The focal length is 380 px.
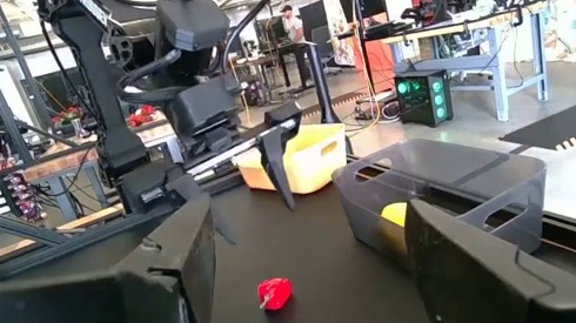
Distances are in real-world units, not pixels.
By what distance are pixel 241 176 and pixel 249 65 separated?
406.5 cm

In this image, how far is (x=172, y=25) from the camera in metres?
0.330

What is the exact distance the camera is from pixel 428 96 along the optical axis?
3.458 meters

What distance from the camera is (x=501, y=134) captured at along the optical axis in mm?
2913

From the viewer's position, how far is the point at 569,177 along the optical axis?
7.085 feet

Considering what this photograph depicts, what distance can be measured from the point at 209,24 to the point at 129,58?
0.372 feet

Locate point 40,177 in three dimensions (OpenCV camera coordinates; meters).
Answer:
(-1.356, 0.090, 2.087)

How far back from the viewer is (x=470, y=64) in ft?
10.921

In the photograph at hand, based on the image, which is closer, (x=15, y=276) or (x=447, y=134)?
(x=15, y=276)

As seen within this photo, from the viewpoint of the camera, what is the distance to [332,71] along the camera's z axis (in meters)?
4.741

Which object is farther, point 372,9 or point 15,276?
point 372,9

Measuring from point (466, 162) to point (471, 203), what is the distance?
0.053 m

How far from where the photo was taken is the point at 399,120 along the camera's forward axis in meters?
3.925

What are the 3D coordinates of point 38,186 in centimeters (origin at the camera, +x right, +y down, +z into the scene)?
(-142.0, 14.0, 216.6)

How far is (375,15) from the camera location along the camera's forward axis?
372.0 cm

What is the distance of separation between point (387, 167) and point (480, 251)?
45.5cm

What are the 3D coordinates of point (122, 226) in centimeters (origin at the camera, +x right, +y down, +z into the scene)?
(-31.1, 12.2, 72.0)

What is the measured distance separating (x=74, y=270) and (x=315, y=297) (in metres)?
0.431

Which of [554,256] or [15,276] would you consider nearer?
[554,256]

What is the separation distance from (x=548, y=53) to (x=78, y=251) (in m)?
4.960

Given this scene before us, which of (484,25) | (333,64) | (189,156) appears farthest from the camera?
(333,64)

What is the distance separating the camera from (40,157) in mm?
2198

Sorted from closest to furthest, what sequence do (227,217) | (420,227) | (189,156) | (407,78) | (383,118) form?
(420,227) → (189,156) → (227,217) → (407,78) → (383,118)
